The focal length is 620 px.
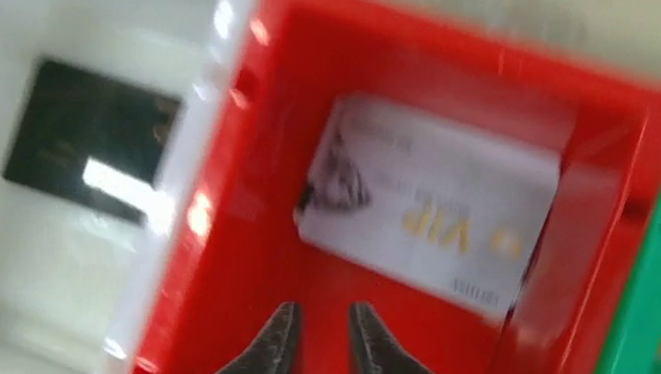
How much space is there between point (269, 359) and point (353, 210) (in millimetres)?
141

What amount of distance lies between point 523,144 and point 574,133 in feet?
0.121

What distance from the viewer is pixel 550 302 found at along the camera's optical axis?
0.191 metres

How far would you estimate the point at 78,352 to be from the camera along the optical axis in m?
0.250

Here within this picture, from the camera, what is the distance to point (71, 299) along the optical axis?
9.92 inches

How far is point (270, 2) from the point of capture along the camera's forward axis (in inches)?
7.07

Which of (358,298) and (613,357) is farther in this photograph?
(358,298)

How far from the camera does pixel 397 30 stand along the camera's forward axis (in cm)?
17.7

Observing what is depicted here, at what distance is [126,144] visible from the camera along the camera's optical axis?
0.255 meters

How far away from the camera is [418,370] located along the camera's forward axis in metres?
0.097

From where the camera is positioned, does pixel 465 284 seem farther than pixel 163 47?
No

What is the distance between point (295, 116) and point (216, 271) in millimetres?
64

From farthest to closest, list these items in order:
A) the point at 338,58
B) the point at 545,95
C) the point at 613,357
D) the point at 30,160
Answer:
the point at 30,160, the point at 338,58, the point at 545,95, the point at 613,357

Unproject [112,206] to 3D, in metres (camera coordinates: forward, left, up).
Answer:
(0.253, 0.090, -0.008)

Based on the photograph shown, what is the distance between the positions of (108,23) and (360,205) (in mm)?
129

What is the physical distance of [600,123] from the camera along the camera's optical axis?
181 mm

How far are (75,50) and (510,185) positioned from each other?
18.6 centimetres

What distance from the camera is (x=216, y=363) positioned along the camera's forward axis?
212 millimetres

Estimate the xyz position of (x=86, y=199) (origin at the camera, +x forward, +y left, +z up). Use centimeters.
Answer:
(25.4, 10.1, -0.6)

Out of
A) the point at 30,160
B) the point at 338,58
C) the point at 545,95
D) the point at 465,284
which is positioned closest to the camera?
the point at 545,95

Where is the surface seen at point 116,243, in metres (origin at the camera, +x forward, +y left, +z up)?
(0.252, 0.089, -0.024)

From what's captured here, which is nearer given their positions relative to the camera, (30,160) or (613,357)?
(613,357)

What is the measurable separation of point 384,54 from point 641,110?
75 mm
